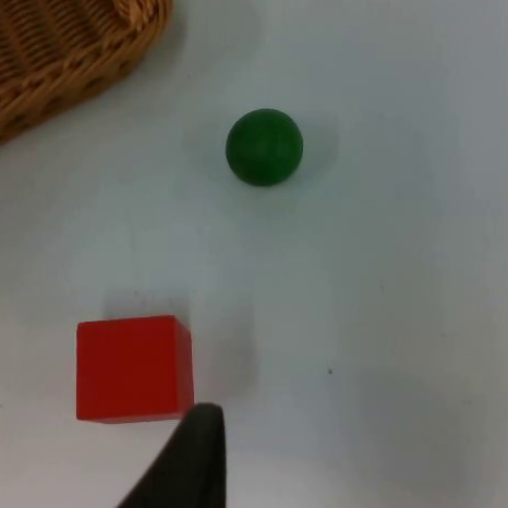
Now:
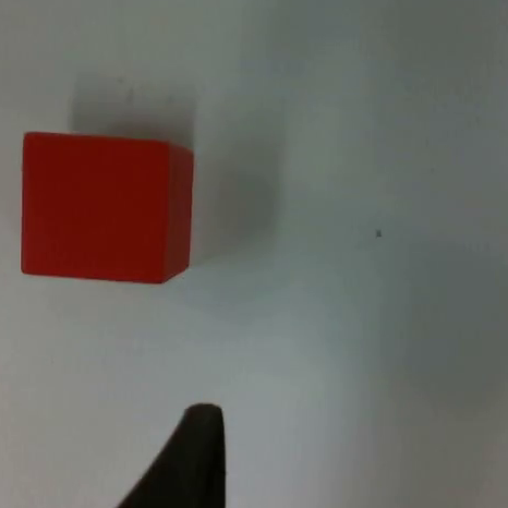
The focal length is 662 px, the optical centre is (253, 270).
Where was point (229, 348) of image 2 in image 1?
[231, 476]
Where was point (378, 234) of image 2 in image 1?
[330, 372]
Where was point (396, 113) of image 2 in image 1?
[327, 288]
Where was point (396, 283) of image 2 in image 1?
[349, 407]
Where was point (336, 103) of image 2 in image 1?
[285, 287]
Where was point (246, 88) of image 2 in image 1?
[223, 285]
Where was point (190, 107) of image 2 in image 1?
[185, 303]
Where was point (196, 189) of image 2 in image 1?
[195, 357]
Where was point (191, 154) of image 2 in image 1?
[189, 333]
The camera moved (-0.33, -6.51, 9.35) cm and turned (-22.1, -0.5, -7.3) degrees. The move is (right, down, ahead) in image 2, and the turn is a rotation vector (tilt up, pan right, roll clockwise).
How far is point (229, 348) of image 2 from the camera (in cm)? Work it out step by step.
Match in image 1: (231, 476)
Lens distortion: small
Without the rotation = (231, 476) rotated by (22.1, 0.5, 7.3) degrees = (229, 211)
Shift in y = 211 - 348 = -137 px
Pixels from centre = 211 - 270 = -59 px
Depth = (focal length * move down - pixels from centre * move ahead) / shift = (662 * (-6.51) - (-59) * 9.35) / (-137) = (-4309.62 - (-551.65)) / (-137) = -3757.97 / (-137) = 27.4 cm
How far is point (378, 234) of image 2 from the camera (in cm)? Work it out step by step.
Match in image 1: (330, 372)
Lens distortion: small
Without the rotation = (330, 372) rotated by (22.1, 0.5, 7.3) degrees = (340, 123)
Shift in y = 123 - 234 = -111 px
Pixels from centre = 123 - 270 = -147 px
Depth = (focal length * move down - pixels from centre * move ahead) / shift = (662 * (-6.51) - (-147) * 9.35) / (-111) = (-4309.62 - (-1374.45)) / (-111) = -2935.17 / (-111) = 26.4 cm
